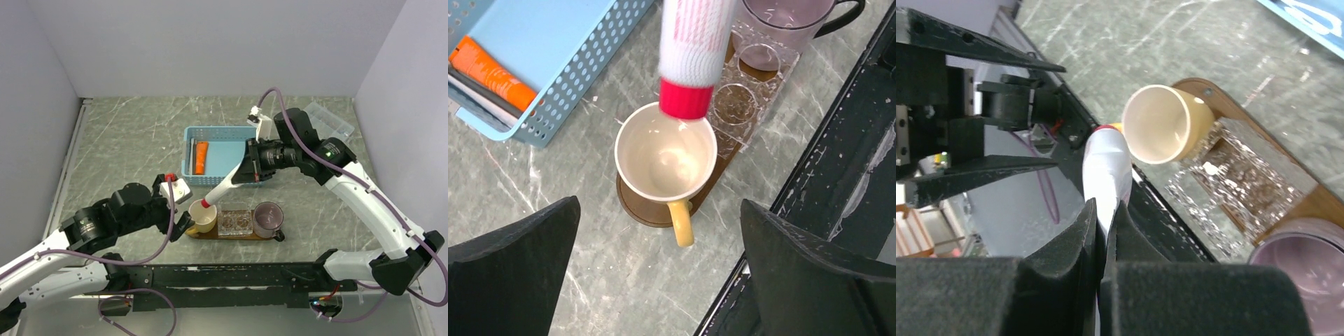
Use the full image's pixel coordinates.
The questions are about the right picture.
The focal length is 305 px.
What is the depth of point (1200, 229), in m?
0.43
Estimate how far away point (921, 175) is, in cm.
22.4
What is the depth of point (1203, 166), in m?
0.30
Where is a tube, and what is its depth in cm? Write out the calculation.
Position in the image: (1107, 175)
Endpoints: (1083, 183), (1131, 183)
Size in the image = 1131 - 1083 = 48 px
Real size ≈ 2.6 cm
Distance from the camera = focal length · real size / size in the image = 305 · 2.6 / 48 = 16.5 cm
